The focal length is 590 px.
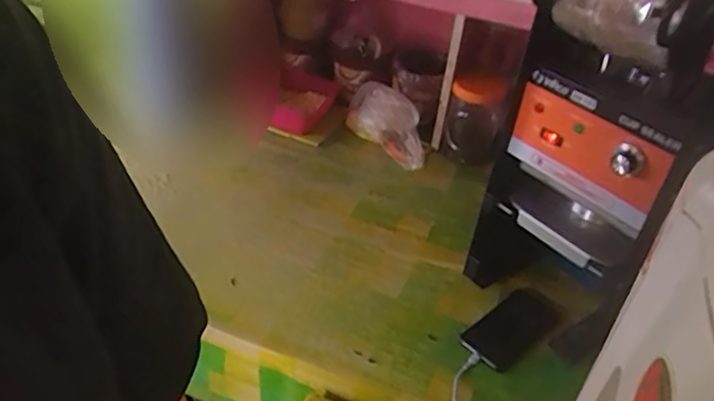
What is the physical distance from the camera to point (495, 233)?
0.947 meters

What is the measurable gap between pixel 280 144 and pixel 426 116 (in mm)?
307

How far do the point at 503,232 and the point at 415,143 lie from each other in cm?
28.1

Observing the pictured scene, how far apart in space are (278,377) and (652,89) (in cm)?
59.7

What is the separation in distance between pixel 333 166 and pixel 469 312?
1.360ft

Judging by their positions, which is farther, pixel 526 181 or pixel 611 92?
pixel 526 181

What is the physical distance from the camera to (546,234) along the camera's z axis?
2.499ft

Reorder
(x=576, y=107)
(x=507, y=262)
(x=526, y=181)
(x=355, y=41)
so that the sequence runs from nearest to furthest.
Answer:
(x=576, y=107), (x=526, y=181), (x=507, y=262), (x=355, y=41)

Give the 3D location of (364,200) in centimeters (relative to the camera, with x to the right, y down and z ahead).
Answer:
(1.4, -0.1, 104.6)

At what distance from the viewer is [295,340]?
78.2 centimetres

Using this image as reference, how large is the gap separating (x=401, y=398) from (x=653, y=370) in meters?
0.434

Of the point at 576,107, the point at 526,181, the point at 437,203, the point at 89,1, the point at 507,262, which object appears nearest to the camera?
the point at 576,107

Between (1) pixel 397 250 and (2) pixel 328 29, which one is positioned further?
(2) pixel 328 29

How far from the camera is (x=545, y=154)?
28.53 inches

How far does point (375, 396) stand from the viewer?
726 millimetres

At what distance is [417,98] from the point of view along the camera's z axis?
46.84 inches

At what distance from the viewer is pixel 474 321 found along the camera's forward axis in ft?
2.727

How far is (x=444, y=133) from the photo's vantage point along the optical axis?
1.163m

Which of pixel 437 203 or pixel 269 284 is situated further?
pixel 437 203

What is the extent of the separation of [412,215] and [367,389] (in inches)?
14.58

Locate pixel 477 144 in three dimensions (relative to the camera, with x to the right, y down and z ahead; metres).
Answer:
(0.233, -0.109, 1.132)

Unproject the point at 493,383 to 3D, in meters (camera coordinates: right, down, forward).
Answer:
(0.176, 0.235, 0.754)

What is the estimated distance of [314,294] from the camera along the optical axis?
839mm
